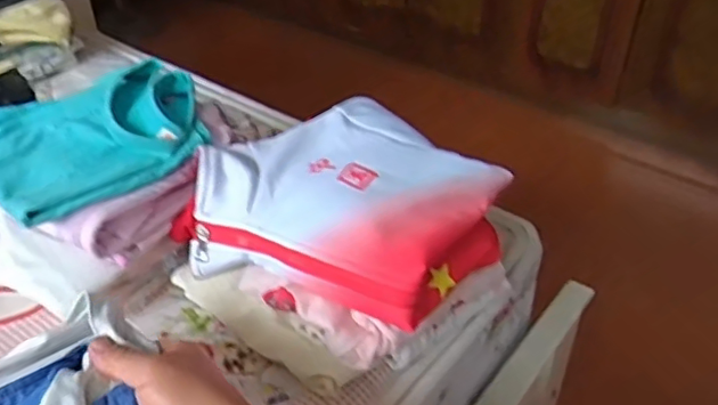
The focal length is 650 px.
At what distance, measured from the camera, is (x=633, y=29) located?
8.159 ft

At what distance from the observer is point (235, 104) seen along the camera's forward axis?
982 millimetres

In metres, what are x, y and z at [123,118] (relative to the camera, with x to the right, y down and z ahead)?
(-0.212, -0.076, 0.594)

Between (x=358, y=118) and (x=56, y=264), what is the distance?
29.8 cm

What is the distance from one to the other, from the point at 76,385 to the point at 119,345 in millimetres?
39

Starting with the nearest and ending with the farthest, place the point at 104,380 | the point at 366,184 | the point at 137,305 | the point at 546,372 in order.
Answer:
the point at 104,380 → the point at 366,184 → the point at 137,305 → the point at 546,372

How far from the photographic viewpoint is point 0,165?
0.568m

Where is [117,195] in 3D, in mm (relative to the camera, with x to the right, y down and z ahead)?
(-203, -6, 555)

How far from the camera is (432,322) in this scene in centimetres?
58.3

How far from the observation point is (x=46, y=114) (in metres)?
0.608

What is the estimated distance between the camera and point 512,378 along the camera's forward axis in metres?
1.015

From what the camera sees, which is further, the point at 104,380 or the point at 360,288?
the point at 360,288

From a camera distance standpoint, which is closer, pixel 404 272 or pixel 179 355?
pixel 179 355

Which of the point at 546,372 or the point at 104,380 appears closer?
the point at 104,380

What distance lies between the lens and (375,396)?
0.550m

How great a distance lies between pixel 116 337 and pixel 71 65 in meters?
0.711

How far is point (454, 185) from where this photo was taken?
0.582 metres

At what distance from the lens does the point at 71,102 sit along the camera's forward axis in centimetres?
61.3

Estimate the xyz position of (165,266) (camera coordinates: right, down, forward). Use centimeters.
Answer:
(-18.5, 6.1, 62.9)

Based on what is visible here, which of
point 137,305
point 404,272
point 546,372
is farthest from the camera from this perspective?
point 546,372

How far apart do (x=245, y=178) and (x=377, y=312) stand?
0.161m

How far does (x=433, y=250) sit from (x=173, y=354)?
20.4 centimetres

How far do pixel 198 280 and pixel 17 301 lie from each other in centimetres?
16.7
